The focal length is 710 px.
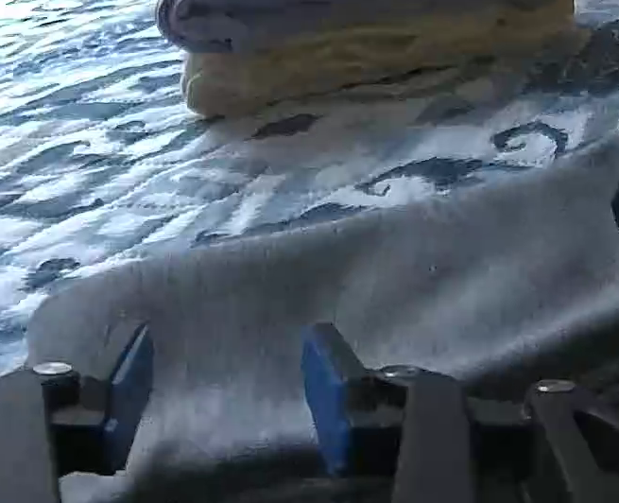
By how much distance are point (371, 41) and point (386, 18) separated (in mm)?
16

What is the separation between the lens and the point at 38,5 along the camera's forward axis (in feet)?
2.457

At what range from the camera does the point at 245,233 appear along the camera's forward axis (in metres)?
0.293

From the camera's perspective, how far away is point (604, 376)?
6.52 inches

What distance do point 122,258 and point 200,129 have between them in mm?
124

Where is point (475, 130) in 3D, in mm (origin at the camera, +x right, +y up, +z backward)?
(86, 61, -350)

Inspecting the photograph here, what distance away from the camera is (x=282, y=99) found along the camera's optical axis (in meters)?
0.396

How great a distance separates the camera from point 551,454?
0.268ft

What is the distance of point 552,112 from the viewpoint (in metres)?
0.358

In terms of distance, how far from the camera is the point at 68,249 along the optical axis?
293 mm

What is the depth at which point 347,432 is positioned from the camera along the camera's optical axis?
0.323 feet

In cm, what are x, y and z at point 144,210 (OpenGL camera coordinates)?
(-7.5, 1.8, -31.4)

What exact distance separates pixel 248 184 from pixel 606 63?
24.7cm

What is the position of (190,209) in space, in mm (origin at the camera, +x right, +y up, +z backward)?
(-53, 19, -313)

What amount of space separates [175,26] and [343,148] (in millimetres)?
112

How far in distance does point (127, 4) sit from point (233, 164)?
414 millimetres

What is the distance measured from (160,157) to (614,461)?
30.8 cm

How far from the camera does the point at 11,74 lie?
51.8cm
